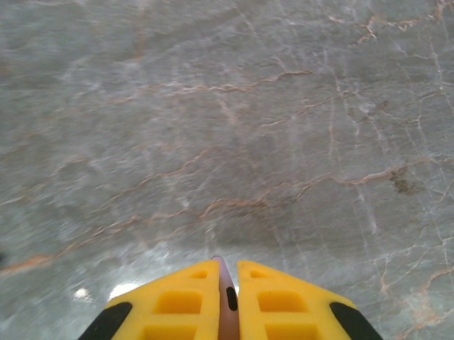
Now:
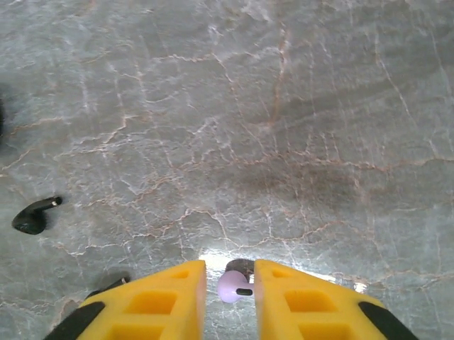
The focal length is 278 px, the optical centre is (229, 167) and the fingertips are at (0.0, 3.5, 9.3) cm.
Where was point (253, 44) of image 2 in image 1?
out of view
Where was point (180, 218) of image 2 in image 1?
[55, 172]
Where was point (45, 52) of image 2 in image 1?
out of view
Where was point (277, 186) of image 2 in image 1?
[150, 121]
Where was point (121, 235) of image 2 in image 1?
out of view
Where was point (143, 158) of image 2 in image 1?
[7, 112]
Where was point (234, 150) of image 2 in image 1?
[104, 90]
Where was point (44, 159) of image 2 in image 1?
out of view
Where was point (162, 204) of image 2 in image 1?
[32, 160]
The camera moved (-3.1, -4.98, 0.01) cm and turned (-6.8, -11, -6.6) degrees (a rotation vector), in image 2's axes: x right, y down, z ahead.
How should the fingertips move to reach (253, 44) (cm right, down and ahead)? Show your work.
Match in image 1: out of view, so can't triangulate
Estimated depth ~ 12.6 cm
Right of the camera = (x - centre x) * depth / focal length = (253 - 229) * 12.6 / 278 = 1.1 cm
Down from the camera = (y - centre y) * depth / focal length = (44 - 167) * 12.6 / 278 = -5.6 cm
Offset = (right, down, depth) - fingertips = (1.1, -5.6, 12.6) - (0.0, 3.5, 9.3) = (1.1, -9.1, 3.3) cm
Would the fingertips close on that exact spot? no
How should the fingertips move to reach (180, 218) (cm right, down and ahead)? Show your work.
Match in image 1: (55, 172)
Lens distortion: small
With the camera's turn undone = (55, 172) rotated by (6.8, 11, 6.6) degrees = (123, 124)
Disparity in y = 124 - 218 = -94 px
Pixels from centre = 124 - 167 = -43 px
Depth = (focal length * move down - pixels from centre * move ahead) / disparity = (278 * (-4.98) - (-43) * 0.01) / (-94) = (-1384.44 - (-0.43)) / (-94) = -1384.01 / (-94) = 14.7 cm
Right of the camera = (x - centre x) * depth / focal length = (180 - 229) * 14.7 / 278 = -2.6 cm
Down from the camera = (y - centre y) * depth / focal length = (218 - 167) * 14.7 / 278 = 2.7 cm
Offset = (right, down, depth) - fingertips = (-2.6, 2.7, 14.7) - (0.0, 3.5, 9.3) = (-2.6, -0.8, 5.4) cm
Would the fingertips close on that exact spot? no
